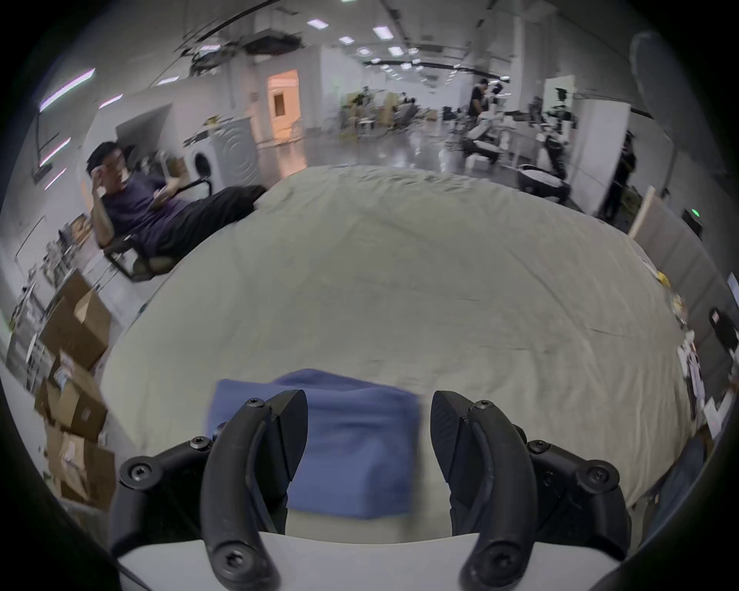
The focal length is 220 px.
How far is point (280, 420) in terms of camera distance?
0.079 m

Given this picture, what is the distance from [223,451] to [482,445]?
3.40 inches

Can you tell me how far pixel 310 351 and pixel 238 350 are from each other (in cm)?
10.1

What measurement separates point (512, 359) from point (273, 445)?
0.870 ft

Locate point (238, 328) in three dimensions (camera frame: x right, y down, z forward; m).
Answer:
(-0.183, 0.044, 0.268)

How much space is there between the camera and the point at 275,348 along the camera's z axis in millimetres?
250

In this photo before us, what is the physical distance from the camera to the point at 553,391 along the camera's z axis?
0.618 feet

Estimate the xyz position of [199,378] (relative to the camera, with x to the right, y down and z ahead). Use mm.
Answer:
(-222, 107, 216)

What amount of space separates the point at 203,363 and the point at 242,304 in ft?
0.346

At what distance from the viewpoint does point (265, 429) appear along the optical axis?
0.217 ft

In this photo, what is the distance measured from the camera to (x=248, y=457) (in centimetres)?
5.0

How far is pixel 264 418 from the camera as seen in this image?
7.1 cm

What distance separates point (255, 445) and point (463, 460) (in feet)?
0.262

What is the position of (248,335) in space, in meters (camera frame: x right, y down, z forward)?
(-0.162, 0.052, 0.261)

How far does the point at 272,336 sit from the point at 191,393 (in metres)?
0.141

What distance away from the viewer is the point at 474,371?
0.221 metres

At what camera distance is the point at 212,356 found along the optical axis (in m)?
0.239

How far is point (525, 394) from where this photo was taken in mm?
194
